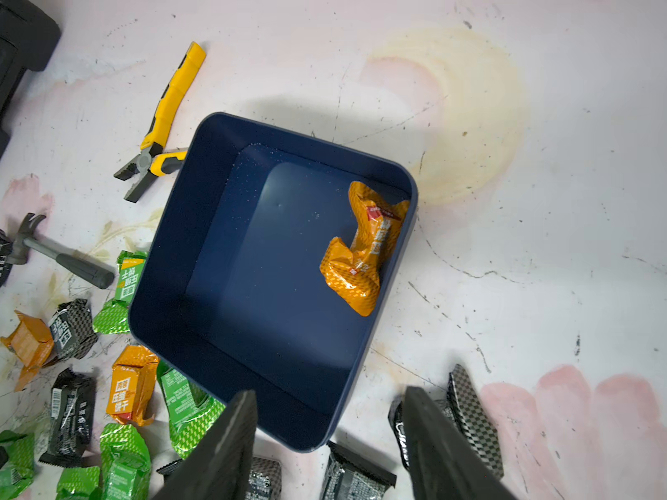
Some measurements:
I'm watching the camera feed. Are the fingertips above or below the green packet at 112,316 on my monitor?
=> Below
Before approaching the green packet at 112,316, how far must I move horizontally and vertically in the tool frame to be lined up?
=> Left by 8.4 in, down by 3.8 in
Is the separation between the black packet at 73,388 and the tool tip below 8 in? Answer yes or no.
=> No
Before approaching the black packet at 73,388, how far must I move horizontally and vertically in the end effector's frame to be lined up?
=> Left by 10.4 in, down by 6.5 in
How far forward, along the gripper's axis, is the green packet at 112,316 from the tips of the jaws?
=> 6.1 in
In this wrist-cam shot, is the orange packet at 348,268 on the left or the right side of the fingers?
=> Right
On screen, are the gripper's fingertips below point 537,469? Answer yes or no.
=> No
